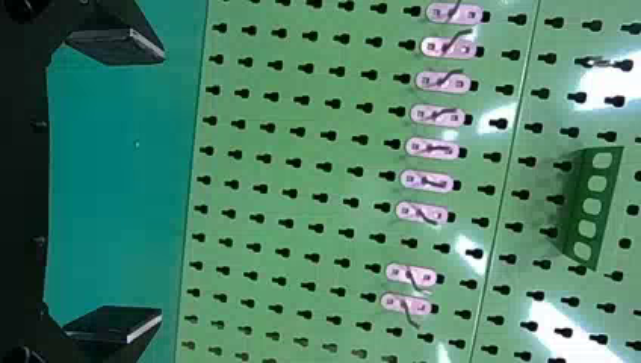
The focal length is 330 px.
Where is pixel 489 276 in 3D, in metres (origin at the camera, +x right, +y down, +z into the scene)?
(0.259, 0.142, 0.504)

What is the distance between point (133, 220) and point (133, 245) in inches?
1.48

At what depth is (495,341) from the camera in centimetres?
51.1

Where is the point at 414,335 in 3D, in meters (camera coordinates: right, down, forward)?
(0.151, 0.246, 0.529)

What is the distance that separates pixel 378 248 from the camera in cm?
52.4

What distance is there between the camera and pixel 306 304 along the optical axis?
55.0 centimetres

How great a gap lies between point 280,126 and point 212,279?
290 millimetres

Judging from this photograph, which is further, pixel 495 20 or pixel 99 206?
pixel 495 20

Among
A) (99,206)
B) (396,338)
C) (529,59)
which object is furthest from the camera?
(396,338)

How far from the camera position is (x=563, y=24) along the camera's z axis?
0.47 m

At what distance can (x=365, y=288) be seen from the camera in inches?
20.96

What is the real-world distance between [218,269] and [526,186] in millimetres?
517

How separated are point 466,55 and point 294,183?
0.33m

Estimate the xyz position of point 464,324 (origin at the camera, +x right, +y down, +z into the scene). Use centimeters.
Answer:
(22.7, 22.3, 51.6)

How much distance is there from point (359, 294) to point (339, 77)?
35.0cm

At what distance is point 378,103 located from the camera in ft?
1.67

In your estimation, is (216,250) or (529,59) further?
(216,250)

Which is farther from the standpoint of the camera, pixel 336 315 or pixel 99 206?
pixel 336 315

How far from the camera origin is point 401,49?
1.636 feet

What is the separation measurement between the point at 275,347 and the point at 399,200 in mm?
333

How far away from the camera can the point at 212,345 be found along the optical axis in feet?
1.92

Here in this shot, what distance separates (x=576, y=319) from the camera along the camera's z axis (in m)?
0.49

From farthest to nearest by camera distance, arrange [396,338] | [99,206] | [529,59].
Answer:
[396,338], [529,59], [99,206]
